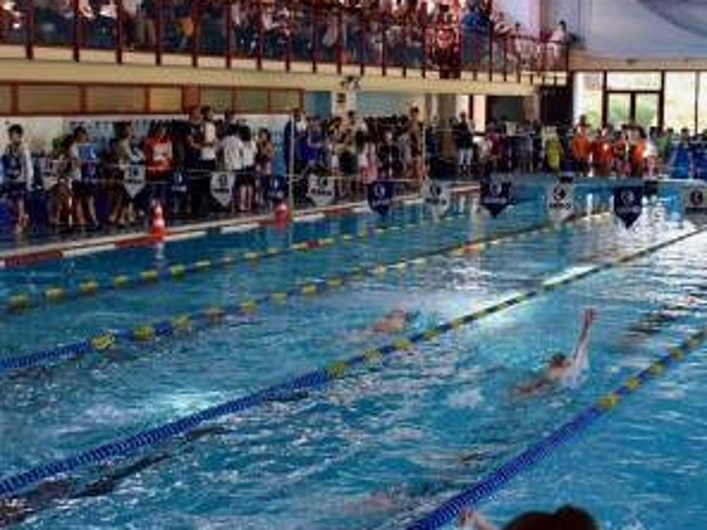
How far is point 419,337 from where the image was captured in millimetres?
10463

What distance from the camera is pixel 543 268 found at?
48.5ft

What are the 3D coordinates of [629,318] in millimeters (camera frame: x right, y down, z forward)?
(2430, 473, 11619)

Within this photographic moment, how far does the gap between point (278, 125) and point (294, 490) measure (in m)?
18.2

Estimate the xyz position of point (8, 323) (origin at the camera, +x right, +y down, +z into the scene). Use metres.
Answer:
(-2.89, 0.49, 10.83)

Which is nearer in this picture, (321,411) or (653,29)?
(321,411)

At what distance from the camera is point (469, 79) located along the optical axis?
28.5 metres

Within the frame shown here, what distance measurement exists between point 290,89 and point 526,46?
359 inches

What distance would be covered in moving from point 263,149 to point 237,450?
44.3ft

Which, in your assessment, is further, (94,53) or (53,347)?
(94,53)

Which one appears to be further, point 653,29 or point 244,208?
point 653,29

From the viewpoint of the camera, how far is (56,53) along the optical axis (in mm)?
16639

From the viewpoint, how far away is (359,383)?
899 cm

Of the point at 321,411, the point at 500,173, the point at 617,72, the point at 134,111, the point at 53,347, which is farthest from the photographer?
the point at 617,72

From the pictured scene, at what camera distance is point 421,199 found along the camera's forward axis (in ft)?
76.5

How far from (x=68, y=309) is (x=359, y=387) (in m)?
3.75

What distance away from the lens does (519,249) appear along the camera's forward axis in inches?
651

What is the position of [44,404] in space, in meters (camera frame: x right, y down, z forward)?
(-1.98, 0.89, 8.30)

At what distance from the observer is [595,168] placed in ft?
96.1

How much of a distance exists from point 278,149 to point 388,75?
9.87ft

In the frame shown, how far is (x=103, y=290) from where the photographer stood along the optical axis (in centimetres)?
1260

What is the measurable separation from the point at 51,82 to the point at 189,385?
34.9ft

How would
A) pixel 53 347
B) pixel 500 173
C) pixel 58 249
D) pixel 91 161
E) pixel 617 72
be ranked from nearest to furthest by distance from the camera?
pixel 53 347, pixel 58 249, pixel 91 161, pixel 500 173, pixel 617 72
